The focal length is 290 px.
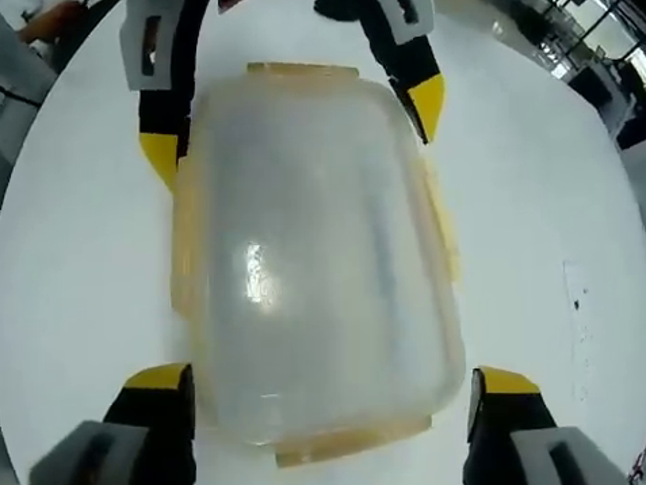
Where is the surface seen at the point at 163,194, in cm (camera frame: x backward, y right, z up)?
(-17.1, -10.9, 3.1)

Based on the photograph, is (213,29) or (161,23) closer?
(161,23)

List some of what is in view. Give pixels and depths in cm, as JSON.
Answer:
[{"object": "container", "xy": [327, 258], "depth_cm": 14.3}]

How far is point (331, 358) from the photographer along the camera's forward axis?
12.9 cm

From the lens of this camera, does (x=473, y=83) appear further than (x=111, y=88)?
Yes

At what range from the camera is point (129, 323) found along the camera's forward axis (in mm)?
143

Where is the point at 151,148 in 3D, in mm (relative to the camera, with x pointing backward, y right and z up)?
(-121, -88, 47)

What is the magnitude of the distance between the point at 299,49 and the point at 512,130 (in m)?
0.27

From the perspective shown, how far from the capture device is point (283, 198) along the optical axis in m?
0.15

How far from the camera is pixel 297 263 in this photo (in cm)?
14.1

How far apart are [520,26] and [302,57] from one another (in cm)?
431.0

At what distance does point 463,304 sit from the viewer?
0.636 feet

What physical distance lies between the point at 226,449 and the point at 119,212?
16.9 cm

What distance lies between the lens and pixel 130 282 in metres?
0.15

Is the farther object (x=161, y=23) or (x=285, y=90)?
(x=285, y=90)

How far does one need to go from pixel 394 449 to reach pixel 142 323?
0.597 feet

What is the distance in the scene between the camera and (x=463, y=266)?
0.20 metres

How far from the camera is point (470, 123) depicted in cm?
25.7
